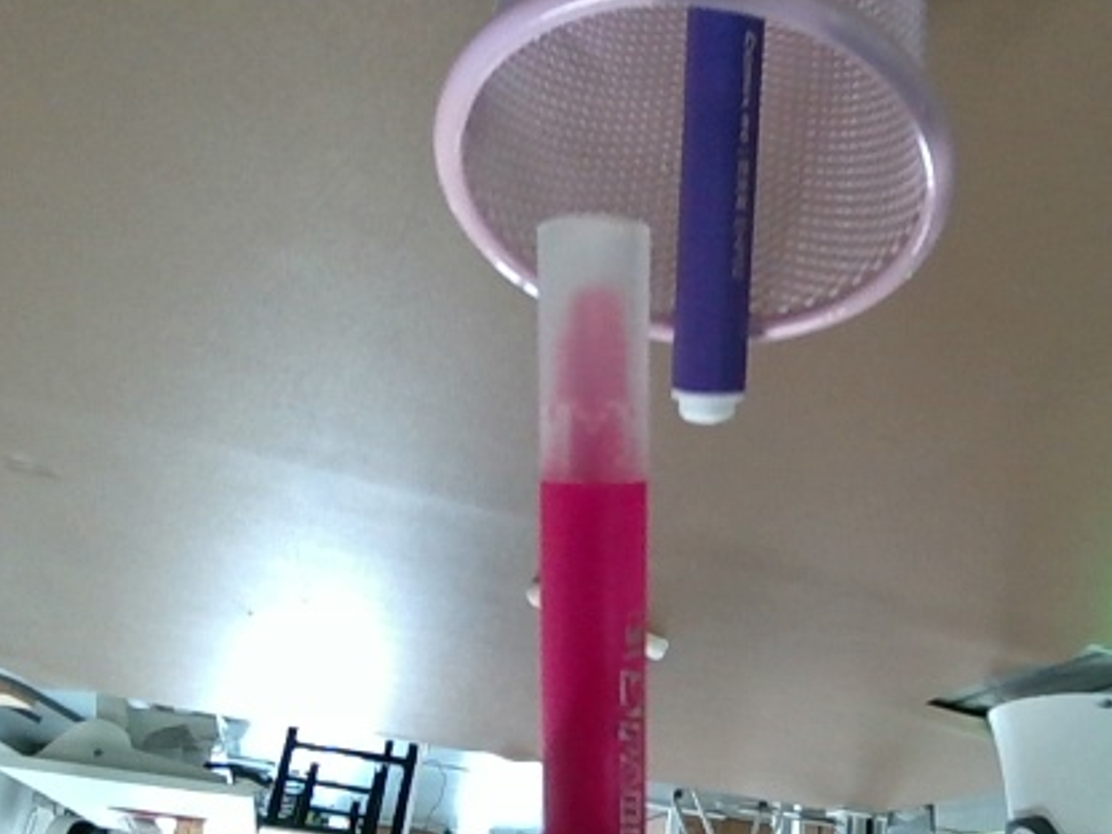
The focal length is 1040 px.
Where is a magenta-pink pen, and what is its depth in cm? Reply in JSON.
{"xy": [594, 257], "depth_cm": 13.5}
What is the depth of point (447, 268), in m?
0.361
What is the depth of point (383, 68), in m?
0.281
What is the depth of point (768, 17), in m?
0.143
